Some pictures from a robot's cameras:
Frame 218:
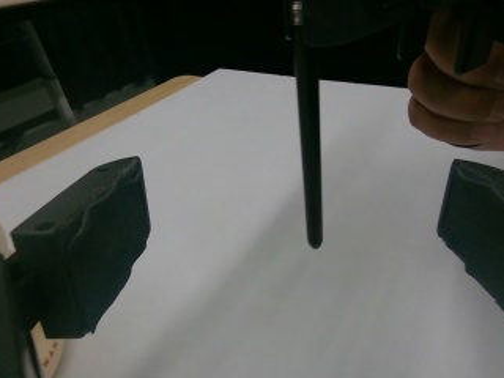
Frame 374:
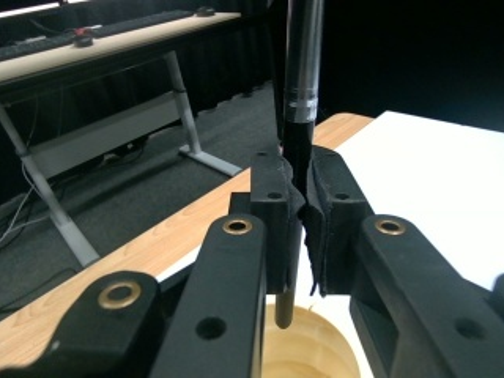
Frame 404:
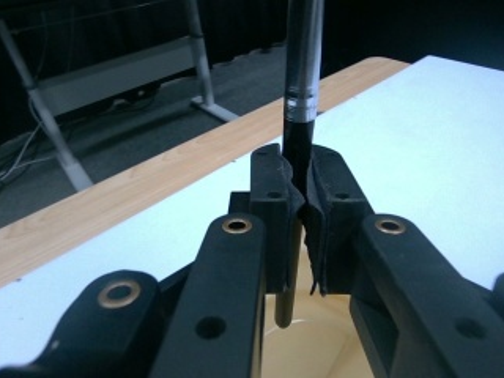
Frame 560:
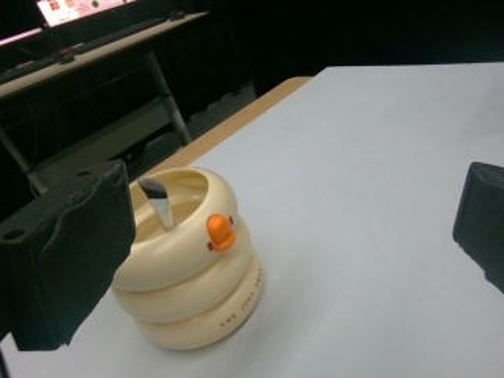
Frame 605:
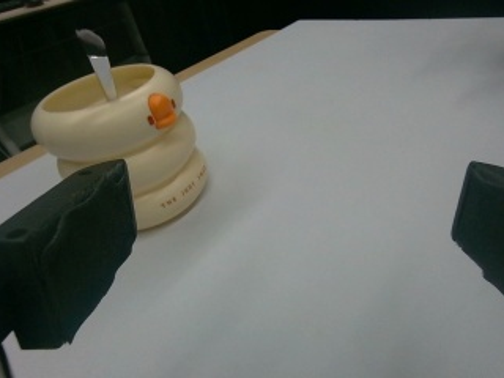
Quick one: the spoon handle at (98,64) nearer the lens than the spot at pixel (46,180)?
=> yep
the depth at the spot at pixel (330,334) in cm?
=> 17.1 cm
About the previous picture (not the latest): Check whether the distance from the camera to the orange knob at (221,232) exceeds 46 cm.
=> nope
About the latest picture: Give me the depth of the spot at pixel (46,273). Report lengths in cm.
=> 6.3 cm
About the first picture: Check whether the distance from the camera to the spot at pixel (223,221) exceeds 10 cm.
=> yep
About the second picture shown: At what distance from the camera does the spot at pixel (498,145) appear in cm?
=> 45.8 cm
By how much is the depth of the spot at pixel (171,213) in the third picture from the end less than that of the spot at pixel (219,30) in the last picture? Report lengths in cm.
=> 230.1 cm
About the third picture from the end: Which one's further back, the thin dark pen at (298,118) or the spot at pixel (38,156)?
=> the spot at pixel (38,156)
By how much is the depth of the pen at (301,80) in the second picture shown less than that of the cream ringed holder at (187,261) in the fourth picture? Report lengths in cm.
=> 10.5 cm
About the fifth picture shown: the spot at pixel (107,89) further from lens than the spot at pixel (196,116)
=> nope
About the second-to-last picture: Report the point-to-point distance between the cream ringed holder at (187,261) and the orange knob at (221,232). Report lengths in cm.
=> 2.5 cm
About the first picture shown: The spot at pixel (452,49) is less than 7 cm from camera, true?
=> nope
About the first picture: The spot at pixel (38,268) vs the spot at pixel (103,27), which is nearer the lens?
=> the spot at pixel (38,268)
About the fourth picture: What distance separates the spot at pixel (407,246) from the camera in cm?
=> 26.3 cm
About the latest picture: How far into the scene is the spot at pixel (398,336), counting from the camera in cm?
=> 16.3 cm
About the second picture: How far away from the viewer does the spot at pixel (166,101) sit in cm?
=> 178.1 cm
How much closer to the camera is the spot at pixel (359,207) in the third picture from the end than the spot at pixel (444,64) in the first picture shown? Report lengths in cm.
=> 6.7 cm
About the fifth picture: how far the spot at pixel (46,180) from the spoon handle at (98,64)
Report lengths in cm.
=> 22.5 cm
